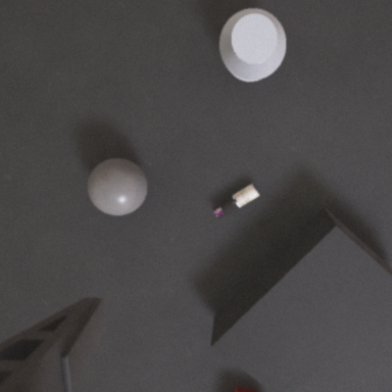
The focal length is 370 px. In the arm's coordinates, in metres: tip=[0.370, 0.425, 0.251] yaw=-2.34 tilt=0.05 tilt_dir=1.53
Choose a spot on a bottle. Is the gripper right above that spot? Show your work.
Bottle: at (252, 44)
Going straight down, the gripper lands at: (246, 154)
Offset right in the picture ~ 0.000 m
Offset up in the picture ~ 0.095 m
Picture right, in the arm's axes = (cos(yaw), sin(yaw)) = (cos(-2.34), sin(-2.34)) = (-0.696, -0.718)
Picture up, in the arm's axes = (-sin(yaw), cos(yaw)) = (0.718, -0.696)
Move = offset right * picture right + offset up * picture up = 0.000 * (-0.696, -0.718) + 0.095 * (0.718, -0.696) = (0.068, -0.066) m
New position = tip + move = (0.370, 0.425) + (0.068, -0.066) = (0.438, 0.359) m
Length of the move = sqrt(0.068**2 + (-0.066)**2) = 0.095 m
Lined up (within 0.02 m)? 0.095 >= 0.02, so no
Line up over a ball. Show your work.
Ball: at (117, 187)
Going straight down, the gripper lands at: (246, 154)
Offset right in the picture ~ -0.119 m
Offset up in the picture ~ -0.022 m
Picture right, in the arm's axes = (cos(yaw), sin(yaw)) = (cos(-2.34), sin(-2.34)) = (-0.696, -0.718)
Picture up, in the arm's axes = (-sin(yaw), cos(yaw)) = (0.718, -0.696)
Move = offset right * picture right + offset up * picture up = -0.119 * (-0.696, -0.718) + (-0.022) * (0.718, -0.696) = (0.067, 0.101) m
New position = tip + move = (0.370, 0.425) + (0.067, 0.101) = (0.437, 0.526) m
Length of the move = sqrt(0.067**2 + 0.101**2) = 0.121 m
Lined up before the move (within 0.02 m)? 0.121 >= 0.02, so no
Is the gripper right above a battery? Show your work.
Battery: at (236, 201)
Going straight down, the gripper lands at: (246, 154)
Offset right in the picture ~ -0.010 m
Offset up in the picture ~ -0.047 m
Picture right, in the arm's axes = (cos(yaw), sin(yaw)) = (cos(-2.34), sin(-2.34)) = (-0.696, -0.718)
Picture up, in the arm's axes = (-sin(yaw), cos(yaw)) = (0.718, -0.696)
Move = offset right * picture right + offset up * picture up = -0.010 * (-0.696, -0.718) + (-0.047) * (0.718, -0.696) = (-0.027, 0.040) m
New position = tip + move = (0.370, 0.425) + (-0.027, 0.040) = (0.343, 0.465) m
Length of the move = sqrt((-0.027)**2 + 0.040**2) = 0.048 m
Lined up (within 0.02 m)? 0.048 >= 0.02, so no
